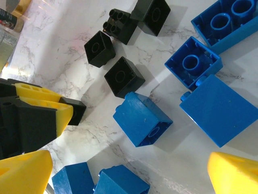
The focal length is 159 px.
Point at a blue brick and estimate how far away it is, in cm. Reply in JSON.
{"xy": [142, 119], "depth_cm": 13.3}
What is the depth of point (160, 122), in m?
0.131
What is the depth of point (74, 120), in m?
0.221
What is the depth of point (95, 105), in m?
0.215
